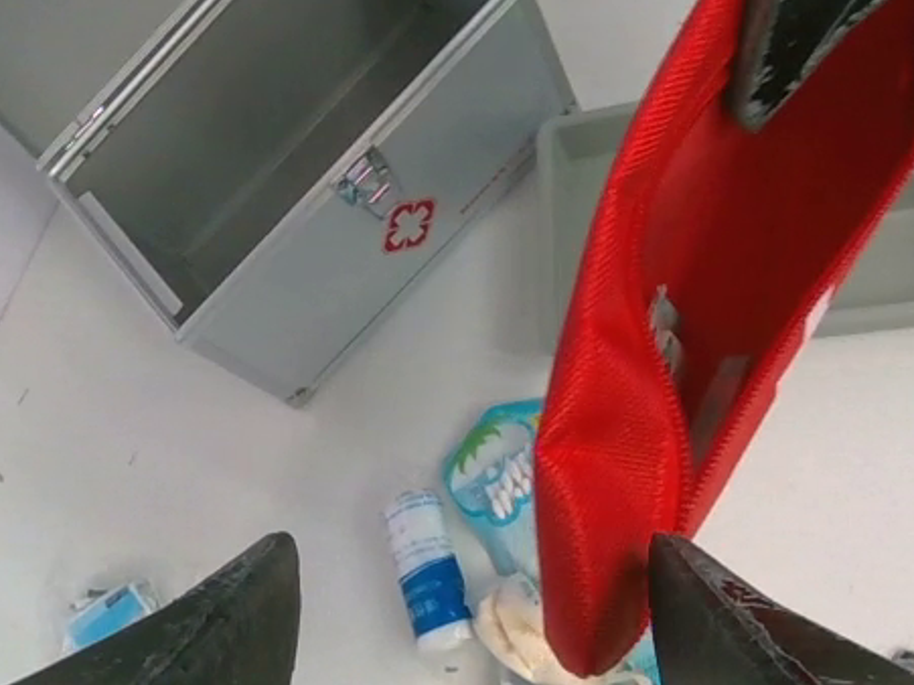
> what's the forward distance to the blue label near (432,588) from the fingertips along the approach axis
Give it in centimeters. No need to be exact. Digits only.
15
> You're trying to reach the blue label near (432,588). Move left or right?
left
